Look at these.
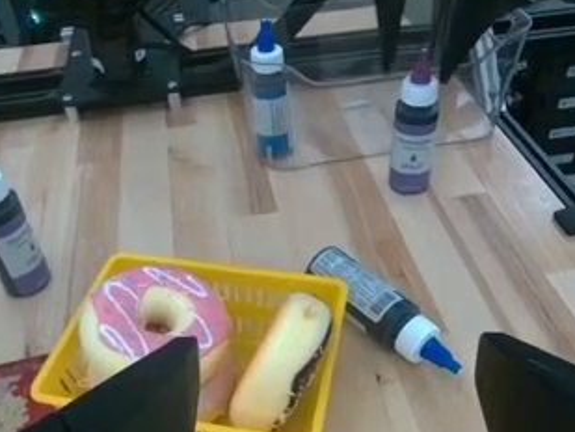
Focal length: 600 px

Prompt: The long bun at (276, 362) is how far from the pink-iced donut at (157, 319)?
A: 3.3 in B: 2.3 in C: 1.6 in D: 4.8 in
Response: A

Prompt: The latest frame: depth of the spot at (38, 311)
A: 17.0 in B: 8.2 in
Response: A

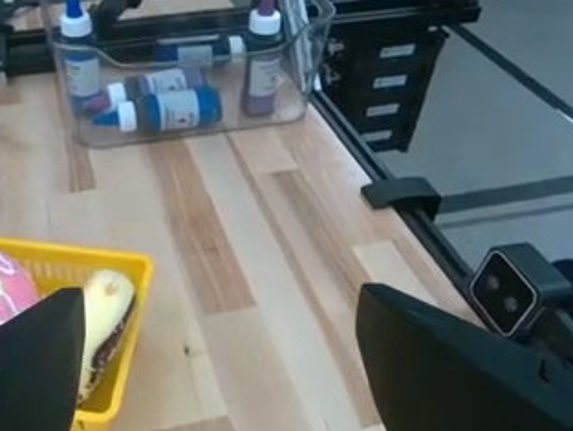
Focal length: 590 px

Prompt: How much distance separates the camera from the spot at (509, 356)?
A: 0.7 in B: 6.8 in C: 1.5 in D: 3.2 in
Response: D

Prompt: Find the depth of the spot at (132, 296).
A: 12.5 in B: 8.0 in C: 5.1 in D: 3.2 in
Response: A

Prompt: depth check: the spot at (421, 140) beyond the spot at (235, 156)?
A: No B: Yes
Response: B

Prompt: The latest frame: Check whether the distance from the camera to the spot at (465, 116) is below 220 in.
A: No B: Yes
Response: B

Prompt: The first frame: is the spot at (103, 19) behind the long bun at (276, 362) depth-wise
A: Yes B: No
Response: A

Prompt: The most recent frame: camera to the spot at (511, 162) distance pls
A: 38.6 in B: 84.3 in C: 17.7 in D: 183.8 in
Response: B

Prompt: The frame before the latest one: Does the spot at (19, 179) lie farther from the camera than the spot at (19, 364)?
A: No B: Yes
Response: B

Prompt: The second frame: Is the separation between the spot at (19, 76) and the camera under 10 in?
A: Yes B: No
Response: B

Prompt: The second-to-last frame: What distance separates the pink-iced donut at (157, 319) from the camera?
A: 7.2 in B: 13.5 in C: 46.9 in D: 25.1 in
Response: B

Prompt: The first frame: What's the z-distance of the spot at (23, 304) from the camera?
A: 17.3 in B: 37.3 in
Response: A

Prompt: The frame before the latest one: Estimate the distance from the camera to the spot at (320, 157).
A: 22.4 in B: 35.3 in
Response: A

